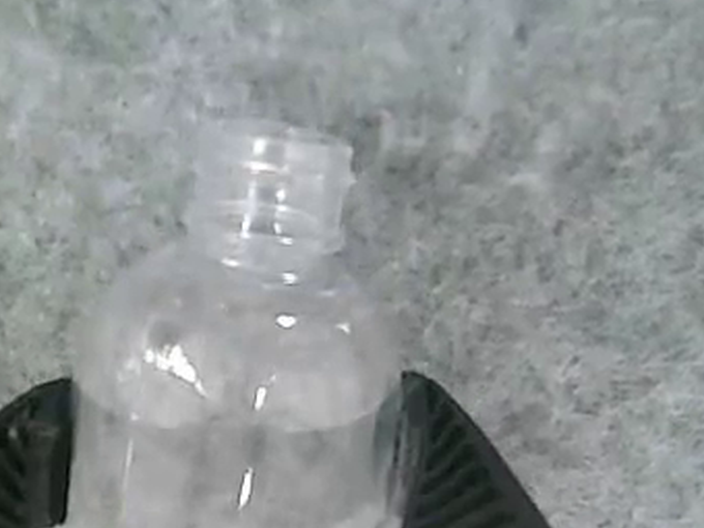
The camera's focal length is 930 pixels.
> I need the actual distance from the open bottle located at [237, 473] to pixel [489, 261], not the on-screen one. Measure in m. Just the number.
0.046
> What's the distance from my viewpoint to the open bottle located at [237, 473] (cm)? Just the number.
13.0
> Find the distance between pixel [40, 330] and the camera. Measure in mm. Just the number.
129
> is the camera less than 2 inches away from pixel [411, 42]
no
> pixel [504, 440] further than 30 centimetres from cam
no
